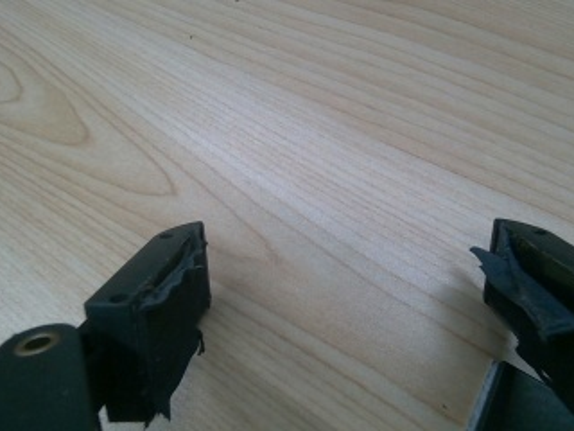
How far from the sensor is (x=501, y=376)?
8.6 cm

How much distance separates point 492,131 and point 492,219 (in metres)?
0.036

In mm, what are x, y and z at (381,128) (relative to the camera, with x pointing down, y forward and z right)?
(-30, 133, 33)

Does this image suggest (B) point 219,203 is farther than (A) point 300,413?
Yes

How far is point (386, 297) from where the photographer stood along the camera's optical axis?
0.105 m

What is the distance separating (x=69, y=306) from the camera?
10.8 centimetres

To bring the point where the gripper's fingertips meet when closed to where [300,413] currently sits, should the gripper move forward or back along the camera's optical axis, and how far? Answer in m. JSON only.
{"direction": "back", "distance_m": 0.019}

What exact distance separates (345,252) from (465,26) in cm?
11.6

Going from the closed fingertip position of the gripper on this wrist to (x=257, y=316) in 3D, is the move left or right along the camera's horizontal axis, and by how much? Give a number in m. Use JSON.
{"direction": "left", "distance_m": 0.025}

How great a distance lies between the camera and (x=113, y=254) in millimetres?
115

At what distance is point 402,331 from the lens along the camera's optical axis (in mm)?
100

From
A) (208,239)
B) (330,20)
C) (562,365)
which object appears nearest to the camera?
(562,365)

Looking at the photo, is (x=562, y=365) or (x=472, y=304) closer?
(x=562, y=365)

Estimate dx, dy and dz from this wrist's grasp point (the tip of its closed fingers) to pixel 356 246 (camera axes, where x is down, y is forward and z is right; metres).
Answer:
(0.003, 0.001, 0.003)

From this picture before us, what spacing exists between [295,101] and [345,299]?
75 mm

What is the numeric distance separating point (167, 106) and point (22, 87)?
58mm

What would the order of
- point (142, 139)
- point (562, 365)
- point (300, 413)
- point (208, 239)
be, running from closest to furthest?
1. point (562, 365)
2. point (300, 413)
3. point (208, 239)
4. point (142, 139)

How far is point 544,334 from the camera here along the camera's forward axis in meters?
0.061

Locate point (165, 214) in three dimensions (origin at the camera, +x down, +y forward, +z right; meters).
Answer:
(0.000, 0.121, -0.036)

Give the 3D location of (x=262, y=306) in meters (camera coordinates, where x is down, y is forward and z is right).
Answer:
(0.024, 0.105, -0.006)

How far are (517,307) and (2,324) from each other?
0.124m

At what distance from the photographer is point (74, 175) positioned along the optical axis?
0.428ft

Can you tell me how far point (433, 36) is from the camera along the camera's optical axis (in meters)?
0.155

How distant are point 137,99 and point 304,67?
0.063 m

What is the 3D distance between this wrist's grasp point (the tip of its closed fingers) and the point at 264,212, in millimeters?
26

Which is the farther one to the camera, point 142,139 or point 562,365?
point 142,139

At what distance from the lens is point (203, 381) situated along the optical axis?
9.7cm
